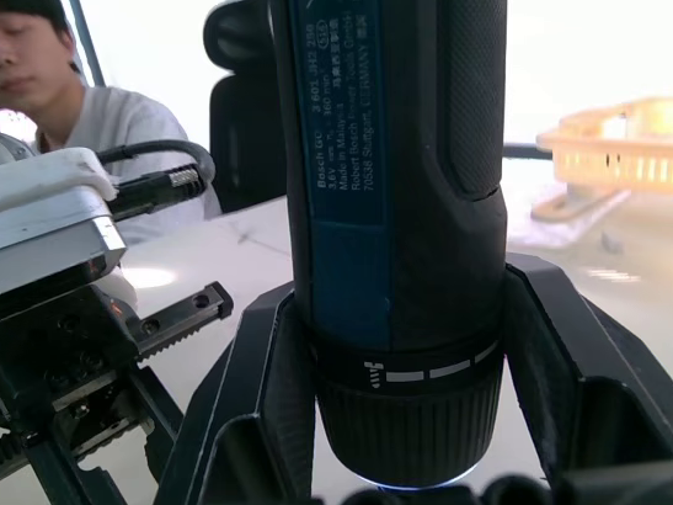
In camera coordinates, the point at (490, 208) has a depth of 7cm.
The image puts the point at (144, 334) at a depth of 17cm.
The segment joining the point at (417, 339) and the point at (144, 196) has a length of 9cm.
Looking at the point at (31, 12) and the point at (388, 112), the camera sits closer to the point at (388, 112).
